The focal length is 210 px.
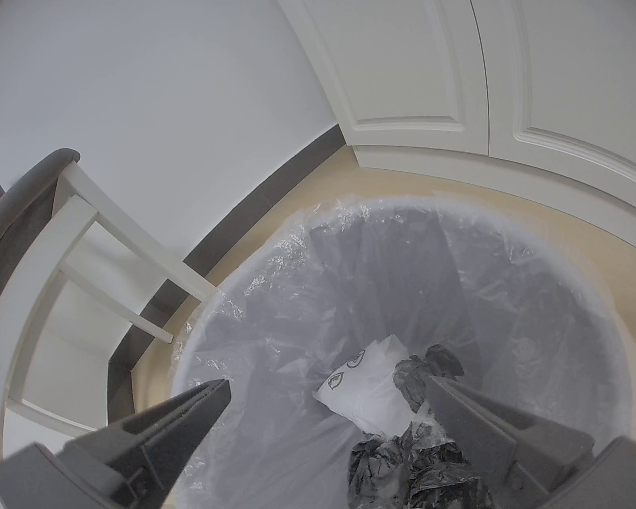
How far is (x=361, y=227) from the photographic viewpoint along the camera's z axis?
0.143 meters

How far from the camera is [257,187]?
711 millimetres

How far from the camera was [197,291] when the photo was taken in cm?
30.3

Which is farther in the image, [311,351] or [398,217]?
[311,351]

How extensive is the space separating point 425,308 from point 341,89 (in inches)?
22.13

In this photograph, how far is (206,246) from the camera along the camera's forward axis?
2.143 ft

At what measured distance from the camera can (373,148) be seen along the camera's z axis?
1.883 ft

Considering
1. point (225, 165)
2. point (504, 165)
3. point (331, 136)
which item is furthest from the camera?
point (331, 136)

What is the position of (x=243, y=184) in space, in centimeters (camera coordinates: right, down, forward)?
(-24.7, -23.5, 67.9)

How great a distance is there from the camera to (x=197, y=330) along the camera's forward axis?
13.0cm

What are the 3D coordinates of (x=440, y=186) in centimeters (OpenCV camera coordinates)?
(29.7, -17.0, 46.9)

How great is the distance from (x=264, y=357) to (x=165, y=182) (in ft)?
2.022

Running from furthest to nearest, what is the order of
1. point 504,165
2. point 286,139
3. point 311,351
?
1. point 286,139
2. point 504,165
3. point 311,351

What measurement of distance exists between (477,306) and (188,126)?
73.5 cm

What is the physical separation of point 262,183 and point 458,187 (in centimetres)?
59.6

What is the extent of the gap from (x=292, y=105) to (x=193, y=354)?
32.36 inches

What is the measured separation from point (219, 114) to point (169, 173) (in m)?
0.229

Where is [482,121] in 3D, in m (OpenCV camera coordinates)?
(0.299, -0.256, 0.300)

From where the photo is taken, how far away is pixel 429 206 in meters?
0.123

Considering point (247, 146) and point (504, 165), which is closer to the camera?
point (504, 165)

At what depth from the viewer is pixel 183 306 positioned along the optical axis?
0.629 meters

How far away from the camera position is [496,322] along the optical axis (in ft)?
0.338

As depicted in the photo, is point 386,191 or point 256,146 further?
point 256,146
